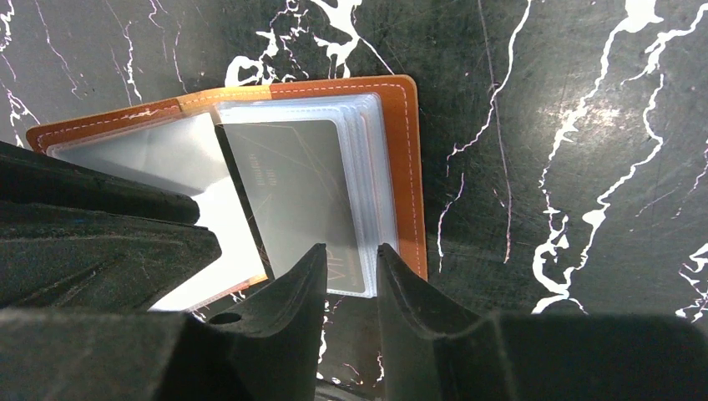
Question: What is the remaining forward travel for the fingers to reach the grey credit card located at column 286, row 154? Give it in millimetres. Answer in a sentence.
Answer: Measured along the approach axis, the fingertips are short of the grey credit card located at column 286, row 154 by 26 mm.

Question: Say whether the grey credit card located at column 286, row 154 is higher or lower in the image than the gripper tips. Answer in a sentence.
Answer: The grey credit card located at column 286, row 154 is higher in the image.

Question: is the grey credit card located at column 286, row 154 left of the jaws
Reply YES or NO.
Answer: YES

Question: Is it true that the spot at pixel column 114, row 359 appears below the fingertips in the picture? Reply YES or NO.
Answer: YES.

